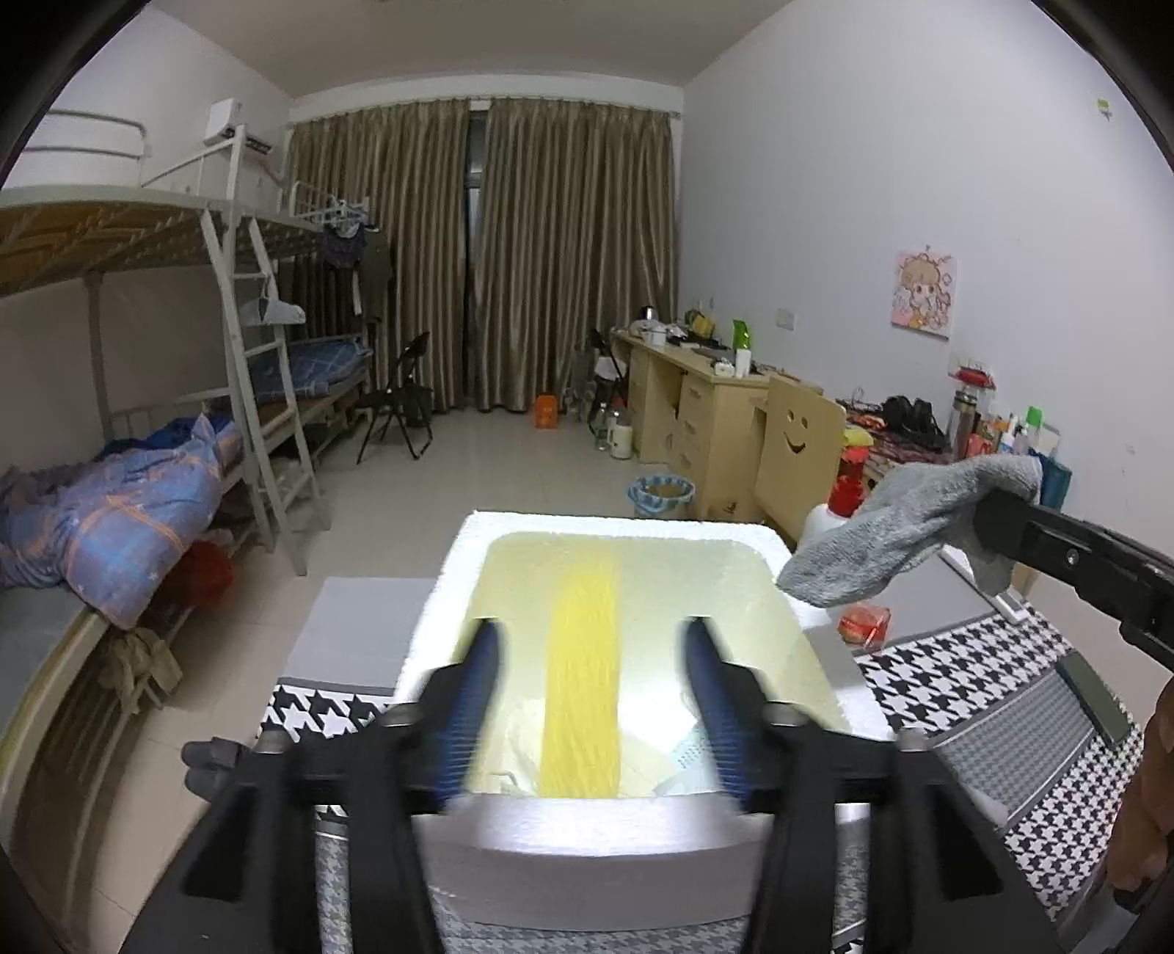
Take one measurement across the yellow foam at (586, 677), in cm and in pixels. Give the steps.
Real size ≈ 2.2 cm
Endpoints: (546, 676), (618, 679)
Size in pixels = √((618 − 546)² + (679 − 676)²) = 72 px
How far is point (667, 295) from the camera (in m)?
3.384
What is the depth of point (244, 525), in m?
1.631
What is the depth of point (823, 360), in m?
1.773
